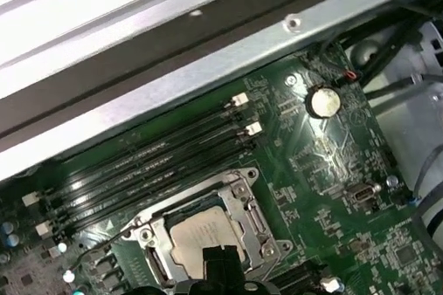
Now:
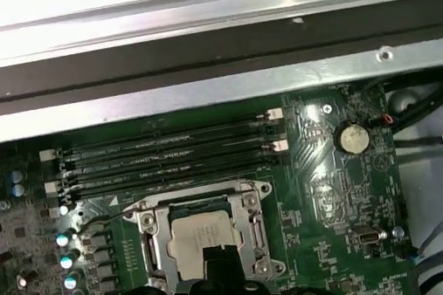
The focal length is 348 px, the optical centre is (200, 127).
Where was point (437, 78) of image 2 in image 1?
[391, 22]
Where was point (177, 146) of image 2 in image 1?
[155, 155]
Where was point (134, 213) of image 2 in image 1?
[132, 231]
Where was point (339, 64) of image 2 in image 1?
[254, 42]
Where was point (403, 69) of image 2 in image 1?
[314, 31]
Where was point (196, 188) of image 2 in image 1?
[185, 192]
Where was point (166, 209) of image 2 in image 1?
[161, 219]
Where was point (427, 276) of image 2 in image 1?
[431, 215]
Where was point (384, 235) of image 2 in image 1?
[378, 187]
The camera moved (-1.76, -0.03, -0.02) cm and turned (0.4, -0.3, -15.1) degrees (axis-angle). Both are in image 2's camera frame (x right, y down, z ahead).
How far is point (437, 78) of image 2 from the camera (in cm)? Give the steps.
In image 1: (391, 22)
Lens distortion: small
Corrected for the turn = (391, 22) rotated by (-0.4, 0.3, 15.1) degrees = (414, 78)
Disparity in x = 414 - 437 = -23 px
Pixels from centre = 414 - 200 = 214 px
Depth = (focal length * move right - pixels from centre * move ahead) / disparity = (348 * (-1.76) - 214 * (-0.02)) / (-23) = (-612.48 - (-4.28)) / (-23) = -608.2 / (-23) = 26.4 cm
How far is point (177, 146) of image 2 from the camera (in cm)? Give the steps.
In image 1: (155, 155)
Lens distortion: small
Corrected for the turn = (155, 155) rotated by (-0.4, 0.3, 15.1) degrees = (151, 145)
Disparity in x = 151 - 177 = -26 px
Pixels from centre = 151 - 200 = -49 px
Depth = (focal length * move right - pixels from centre * move ahead) / disparity = (348 * (-1.76) - (-49) * (-0.02)) / (-26) = (-612.48 - 0.98) / (-26) = -613.46 / (-26) = 23.6 cm
